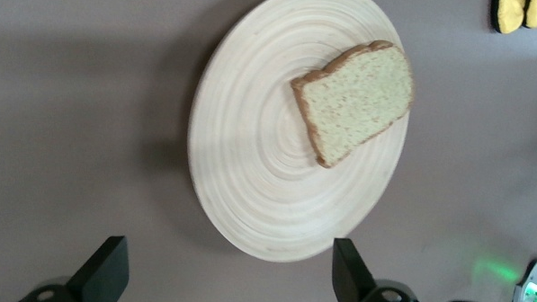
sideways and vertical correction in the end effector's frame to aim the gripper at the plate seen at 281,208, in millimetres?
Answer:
45 millimetres right, 54 millimetres down
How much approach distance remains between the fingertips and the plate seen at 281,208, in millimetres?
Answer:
About 240 millimetres
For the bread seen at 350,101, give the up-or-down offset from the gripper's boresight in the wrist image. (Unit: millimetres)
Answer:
71 millimetres up
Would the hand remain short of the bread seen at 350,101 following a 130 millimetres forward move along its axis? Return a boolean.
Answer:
True
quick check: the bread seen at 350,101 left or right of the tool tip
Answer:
Right
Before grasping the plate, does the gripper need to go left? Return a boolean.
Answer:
False
